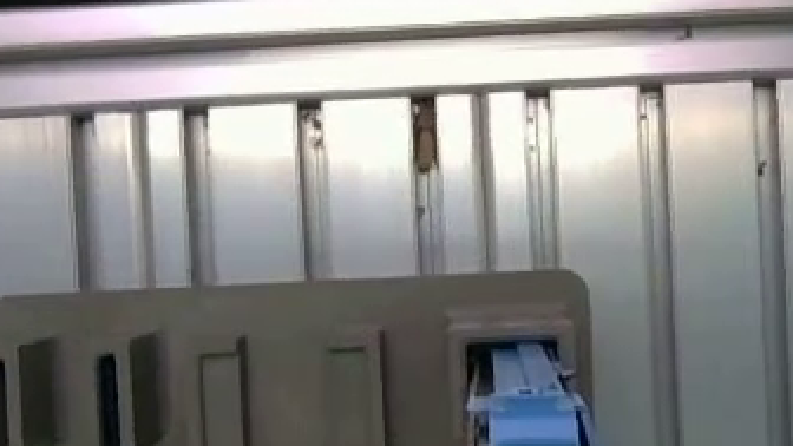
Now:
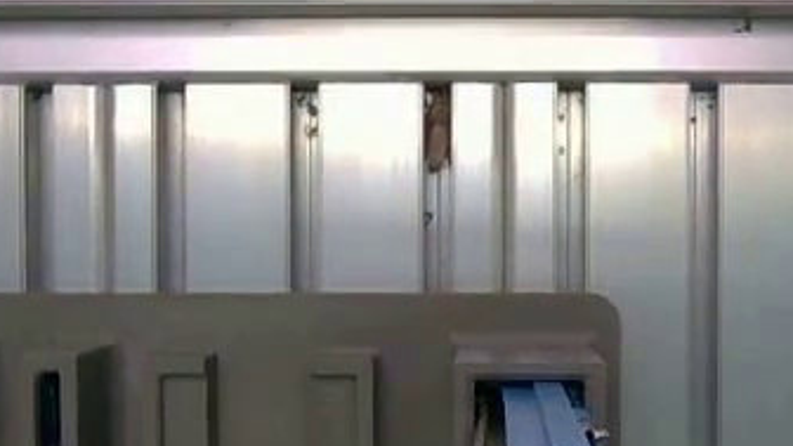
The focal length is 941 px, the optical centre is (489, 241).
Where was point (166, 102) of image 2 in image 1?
[191, 124]
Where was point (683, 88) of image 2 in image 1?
[633, 90]
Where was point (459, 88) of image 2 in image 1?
[441, 99]
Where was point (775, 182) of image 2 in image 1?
[717, 167]
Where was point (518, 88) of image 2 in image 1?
[491, 97]
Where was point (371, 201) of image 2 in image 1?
[371, 200]
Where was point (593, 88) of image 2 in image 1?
[557, 94]
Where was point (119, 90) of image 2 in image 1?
[150, 116]
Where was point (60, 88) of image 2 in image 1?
[100, 116]
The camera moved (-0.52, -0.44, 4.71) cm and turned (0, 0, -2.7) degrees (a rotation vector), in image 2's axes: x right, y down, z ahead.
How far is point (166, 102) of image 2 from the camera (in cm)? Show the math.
In image 1: (191, 124)
Lens distortion: small
Without the rotation = (191, 124) rotated by (0, 0, 2.7) degrees = (197, 110)
Shift in x = 197 − 166 = 31 px
Pixels from centre = 197 − 489 = -292 px
Depth = (focal length × move right − pixels from centre × move ahead) ÷ shift = (941 × (-0.52) − (-292) × 4.71) ÷ 31 = (-489.32 − (-1375.32)) ÷ 31 = 886 ÷ 31 = 28.6 cm
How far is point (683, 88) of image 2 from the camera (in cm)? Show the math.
In image 1: (633, 90)
Lens distortion: small
Without the rotation = (633, 90) rotated by (0, 0, 2.7) degrees = (640, 97)
Shift in x = 640 − 683 = -43 px
Pixels from centre = 640 − 489 = 151 px
Depth = (focal length × move right − pixels from centre × move ahead) ÷ shift = (941 × (-0.52) − 151 × 4.71) ÷ (-43) = (-489.32 − 711.21) ÷ (-43) = -1200.53 ÷ (-43) = 27.9 cm
